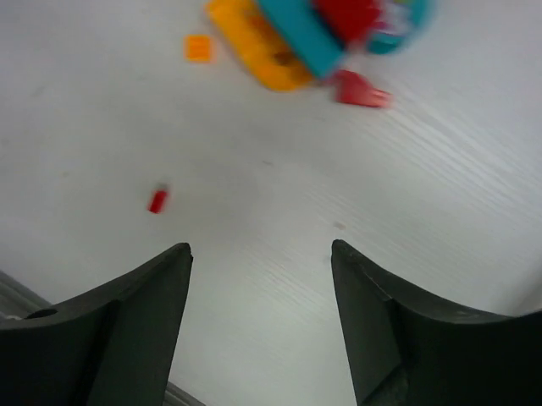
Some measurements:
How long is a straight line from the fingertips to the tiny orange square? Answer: about 150 mm
